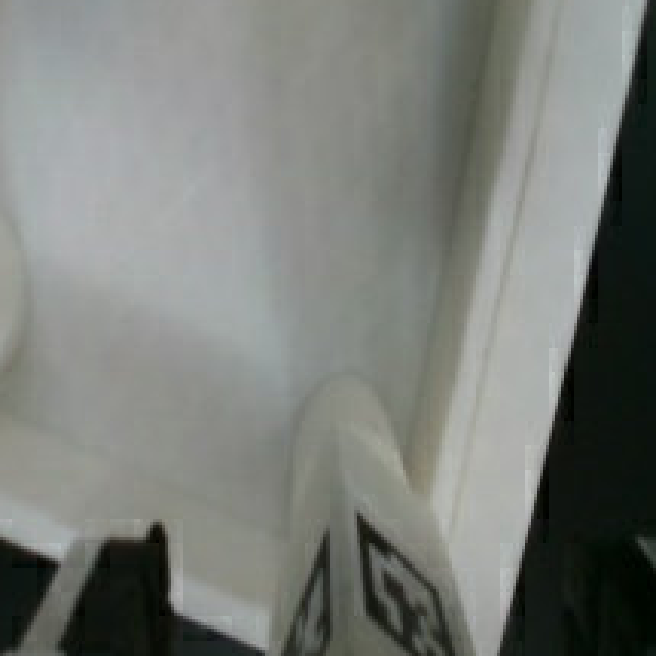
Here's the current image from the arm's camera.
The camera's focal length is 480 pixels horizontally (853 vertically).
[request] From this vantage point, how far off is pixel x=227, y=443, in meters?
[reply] 0.154
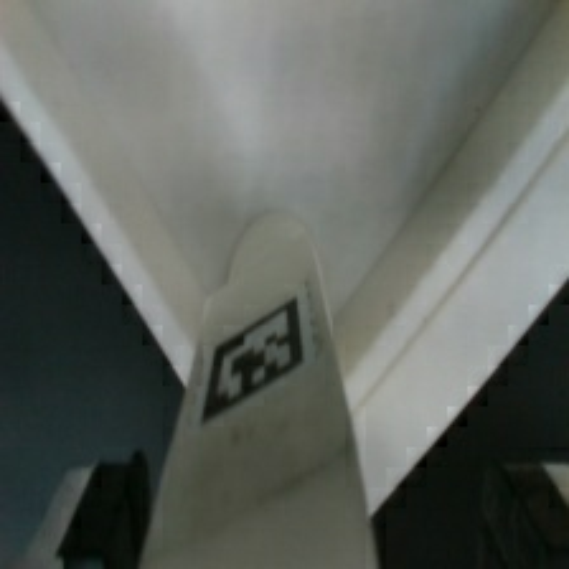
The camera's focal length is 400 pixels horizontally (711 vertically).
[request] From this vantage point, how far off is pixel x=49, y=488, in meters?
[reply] 0.153
